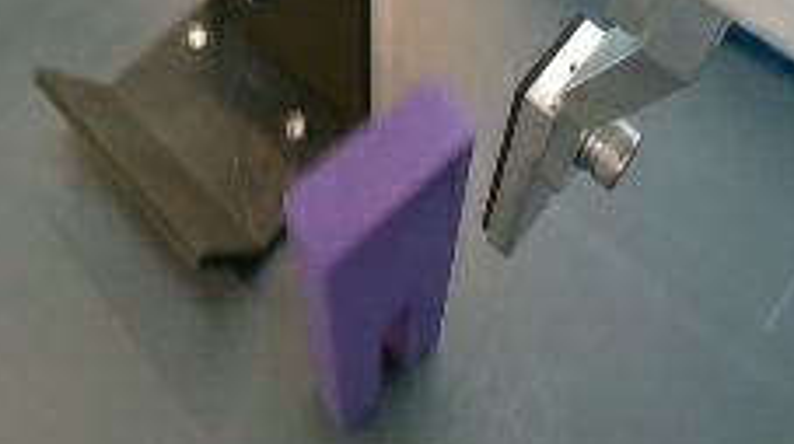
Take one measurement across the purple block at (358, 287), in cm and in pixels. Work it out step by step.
Real size: about 9.9 cm
Endpoints: (336, 420), (389, 113)
Size in the image = sqrt((389 - 336)^2 + (420 - 113)^2) = 312 px
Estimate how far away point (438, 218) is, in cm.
16.0
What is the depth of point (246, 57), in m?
0.295
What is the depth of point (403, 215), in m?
0.144
